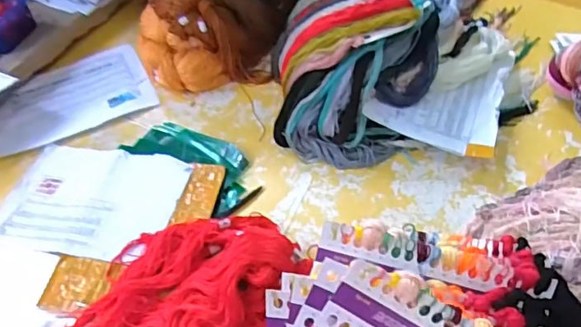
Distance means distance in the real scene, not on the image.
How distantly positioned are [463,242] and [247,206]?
1.082 ft

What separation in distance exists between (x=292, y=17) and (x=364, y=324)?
642 mm

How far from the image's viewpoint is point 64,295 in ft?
2.357

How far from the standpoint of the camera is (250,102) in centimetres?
95.0

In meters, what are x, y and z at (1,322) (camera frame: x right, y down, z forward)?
(-0.383, 0.213, 0.702)

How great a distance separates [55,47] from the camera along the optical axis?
1084mm

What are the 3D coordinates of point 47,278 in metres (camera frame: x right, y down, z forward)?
(-0.342, 0.164, 0.744)

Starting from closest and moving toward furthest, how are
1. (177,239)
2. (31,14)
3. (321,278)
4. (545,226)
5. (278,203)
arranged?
(321,278), (545,226), (177,239), (278,203), (31,14)

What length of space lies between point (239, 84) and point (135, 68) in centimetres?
23.1

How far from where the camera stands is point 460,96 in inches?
32.18

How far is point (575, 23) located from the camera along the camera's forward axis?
98.4cm

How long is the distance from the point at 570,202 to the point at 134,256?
0.609 meters

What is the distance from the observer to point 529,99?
2.784 feet

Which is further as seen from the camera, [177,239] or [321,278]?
[177,239]

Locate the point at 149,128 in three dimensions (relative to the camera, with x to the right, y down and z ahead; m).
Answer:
(-0.248, -0.061, 0.936)

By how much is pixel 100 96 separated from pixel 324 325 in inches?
28.49

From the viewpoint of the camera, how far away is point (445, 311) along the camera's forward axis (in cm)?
45.3

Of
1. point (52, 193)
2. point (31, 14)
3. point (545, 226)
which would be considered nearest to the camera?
point (545, 226)

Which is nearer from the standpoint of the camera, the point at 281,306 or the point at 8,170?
the point at 281,306

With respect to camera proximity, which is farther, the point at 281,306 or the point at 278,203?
the point at 278,203

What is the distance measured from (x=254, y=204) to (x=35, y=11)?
67.6 centimetres

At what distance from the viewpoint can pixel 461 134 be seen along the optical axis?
0.773 metres

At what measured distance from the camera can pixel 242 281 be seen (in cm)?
59.4
